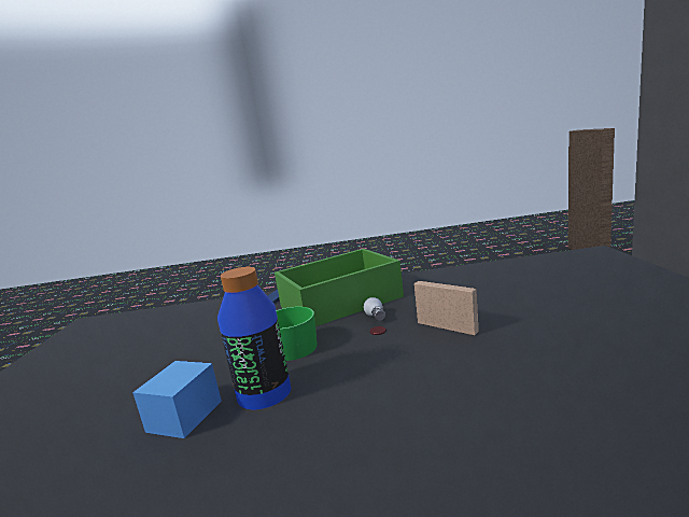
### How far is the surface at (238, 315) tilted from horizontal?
62 deg.

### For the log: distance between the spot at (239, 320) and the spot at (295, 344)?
107 millimeters.

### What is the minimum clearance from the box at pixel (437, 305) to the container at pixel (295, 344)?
118 millimeters.

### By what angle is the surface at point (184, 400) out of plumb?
0 deg.

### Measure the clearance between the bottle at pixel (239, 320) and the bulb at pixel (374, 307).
136 millimeters.

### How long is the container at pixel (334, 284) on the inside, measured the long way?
136 millimeters.

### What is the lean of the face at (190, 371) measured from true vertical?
90 deg.

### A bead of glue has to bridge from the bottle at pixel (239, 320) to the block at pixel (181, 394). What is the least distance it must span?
15 millimeters.

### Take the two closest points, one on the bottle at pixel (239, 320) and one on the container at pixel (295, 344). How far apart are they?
30 millimeters.

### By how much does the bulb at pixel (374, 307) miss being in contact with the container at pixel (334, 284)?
13 millimeters.

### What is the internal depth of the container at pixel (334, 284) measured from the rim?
48 millimeters.

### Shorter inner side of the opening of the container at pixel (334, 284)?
91 millimeters.

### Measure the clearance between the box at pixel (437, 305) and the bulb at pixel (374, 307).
38 millimeters.

